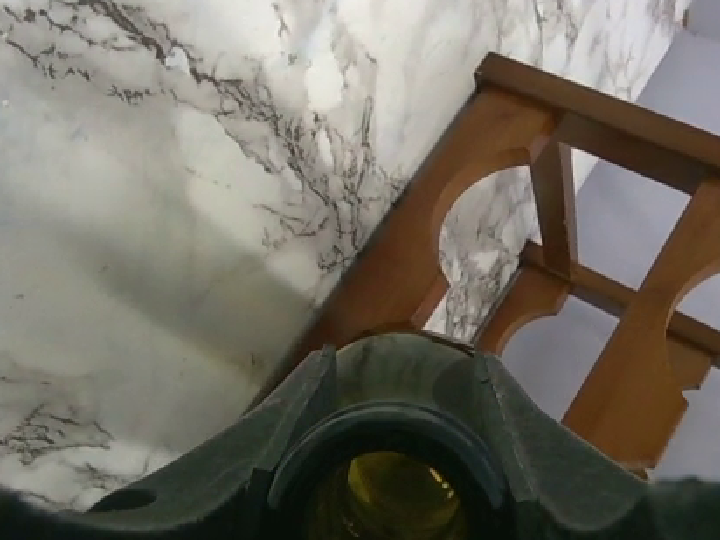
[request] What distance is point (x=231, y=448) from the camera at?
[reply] 94 millimetres.
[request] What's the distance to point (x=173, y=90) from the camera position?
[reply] 195 millimetres.
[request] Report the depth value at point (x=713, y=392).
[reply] 490 millimetres.
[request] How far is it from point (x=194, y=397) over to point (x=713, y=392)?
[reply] 400 millimetres.
